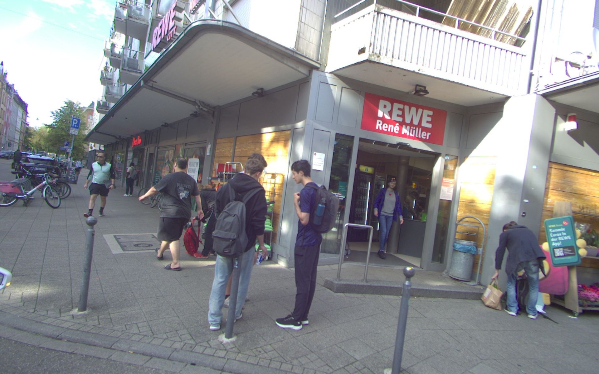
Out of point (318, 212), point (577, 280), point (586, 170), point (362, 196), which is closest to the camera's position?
point (318, 212)

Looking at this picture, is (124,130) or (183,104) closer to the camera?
(183,104)

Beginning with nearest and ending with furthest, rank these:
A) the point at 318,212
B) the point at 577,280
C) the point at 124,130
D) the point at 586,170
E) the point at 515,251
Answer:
the point at 318,212, the point at 515,251, the point at 577,280, the point at 586,170, the point at 124,130

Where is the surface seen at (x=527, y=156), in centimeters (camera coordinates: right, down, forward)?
(385, -64, 524)

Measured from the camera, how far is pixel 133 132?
18.0 meters

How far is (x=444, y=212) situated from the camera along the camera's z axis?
6950 millimetres

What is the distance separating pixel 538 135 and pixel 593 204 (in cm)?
185

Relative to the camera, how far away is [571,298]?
5.04m

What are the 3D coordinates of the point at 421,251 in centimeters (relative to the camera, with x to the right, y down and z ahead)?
(292, 131, 746)

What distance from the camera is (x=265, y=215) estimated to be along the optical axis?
295 centimetres

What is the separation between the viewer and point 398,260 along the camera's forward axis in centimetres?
677

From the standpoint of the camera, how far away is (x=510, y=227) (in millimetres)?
4878

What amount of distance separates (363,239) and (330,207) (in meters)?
6.08

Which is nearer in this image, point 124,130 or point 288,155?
point 288,155

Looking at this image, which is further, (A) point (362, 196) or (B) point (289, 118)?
(A) point (362, 196)

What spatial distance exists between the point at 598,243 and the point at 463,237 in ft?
6.87

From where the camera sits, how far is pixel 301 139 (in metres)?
5.58

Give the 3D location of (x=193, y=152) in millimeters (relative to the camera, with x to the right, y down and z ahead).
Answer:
(-3570, -1383, 10224)

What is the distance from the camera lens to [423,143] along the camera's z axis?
237 inches

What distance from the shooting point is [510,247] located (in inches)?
188

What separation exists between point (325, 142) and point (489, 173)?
319cm

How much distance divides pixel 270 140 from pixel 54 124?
81.7m

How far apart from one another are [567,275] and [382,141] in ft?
12.0
